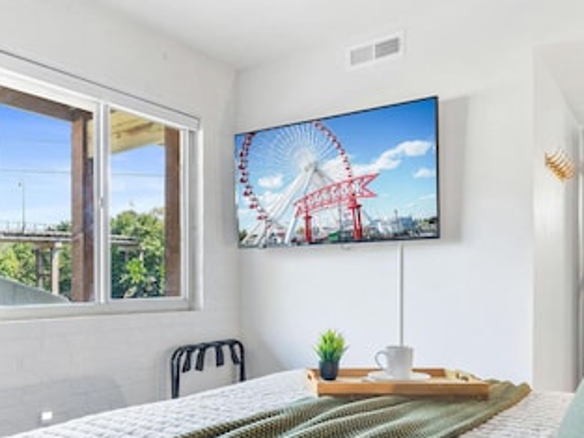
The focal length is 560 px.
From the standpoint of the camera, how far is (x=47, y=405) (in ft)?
8.49

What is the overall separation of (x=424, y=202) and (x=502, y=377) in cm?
101

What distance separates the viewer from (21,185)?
2.76 m

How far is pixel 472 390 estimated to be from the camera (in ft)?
5.67

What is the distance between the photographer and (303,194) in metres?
3.54

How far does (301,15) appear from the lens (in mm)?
3330

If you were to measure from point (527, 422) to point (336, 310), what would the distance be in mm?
2039

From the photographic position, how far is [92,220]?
121 inches

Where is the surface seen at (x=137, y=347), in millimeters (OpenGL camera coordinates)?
(-890, -738, -3102)

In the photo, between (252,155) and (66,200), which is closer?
(66,200)

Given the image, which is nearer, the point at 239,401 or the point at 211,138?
the point at 239,401

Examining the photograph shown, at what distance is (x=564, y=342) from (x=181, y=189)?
2.66 meters

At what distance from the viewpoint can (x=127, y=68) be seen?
3270 millimetres

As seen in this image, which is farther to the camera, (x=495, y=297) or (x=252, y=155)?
(x=252, y=155)

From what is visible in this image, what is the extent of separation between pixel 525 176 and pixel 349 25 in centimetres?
132

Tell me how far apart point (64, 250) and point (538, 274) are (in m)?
2.50

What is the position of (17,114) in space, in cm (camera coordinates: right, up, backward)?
(-139, 52, -281)

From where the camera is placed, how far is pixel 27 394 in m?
2.51

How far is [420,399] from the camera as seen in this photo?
1.70 meters

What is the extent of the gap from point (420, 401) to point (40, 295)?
6.59ft

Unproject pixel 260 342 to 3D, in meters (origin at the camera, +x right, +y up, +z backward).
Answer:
(-0.22, -0.85, -3.77)

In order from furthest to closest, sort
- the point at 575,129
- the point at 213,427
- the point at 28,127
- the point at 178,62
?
the point at 575,129, the point at 178,62, the point at 28,127, the point at 213,427

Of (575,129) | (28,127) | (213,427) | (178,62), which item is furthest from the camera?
(575,129)
